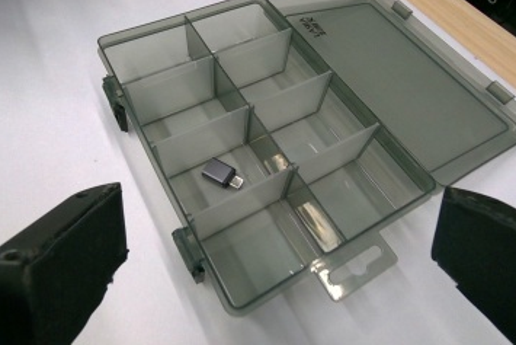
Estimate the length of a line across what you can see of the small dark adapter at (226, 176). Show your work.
Real size: about 2.7 cm
Edges: (205, 165), (241, 184)
Apparent size = sqrt((241 - 205)^2 + (184 - 165)^2) = 41 px
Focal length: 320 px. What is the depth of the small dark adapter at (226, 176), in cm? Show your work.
Depth = focal length * real size / apparent size = 320 * 2.7 / 41 = 21.1 cm
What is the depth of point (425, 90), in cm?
26.0
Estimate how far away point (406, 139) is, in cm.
23.6
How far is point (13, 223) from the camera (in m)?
0.194
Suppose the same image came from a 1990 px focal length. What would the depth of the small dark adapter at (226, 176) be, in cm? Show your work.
Depth = focal length * real size / apparent size = 1990 * 2.7 / 41 = 131.0 cm
